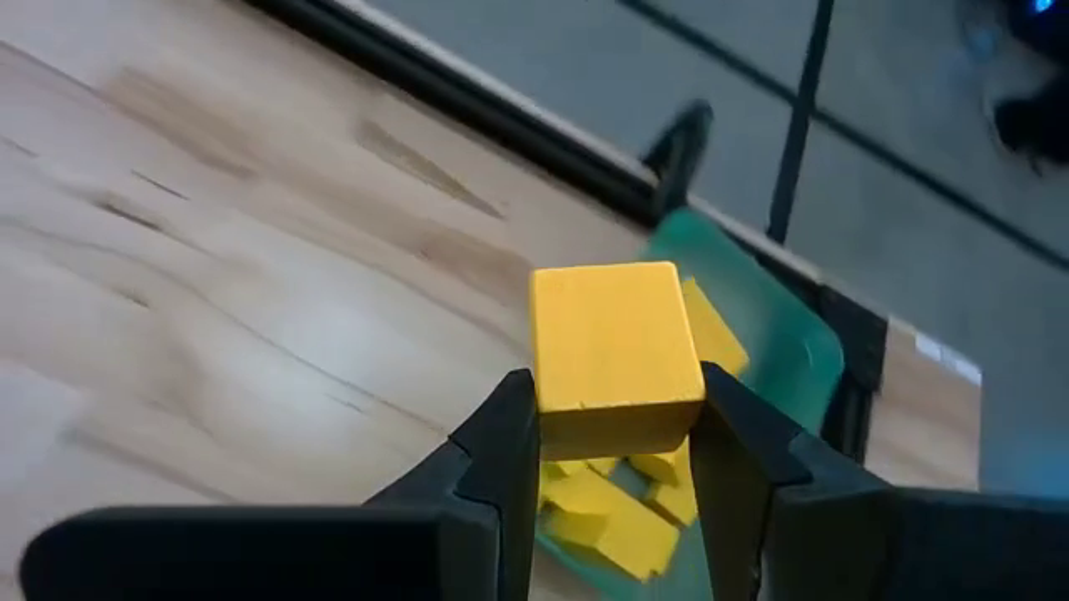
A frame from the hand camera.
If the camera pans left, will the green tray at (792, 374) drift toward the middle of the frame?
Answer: No
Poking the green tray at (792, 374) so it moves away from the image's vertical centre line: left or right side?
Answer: Left
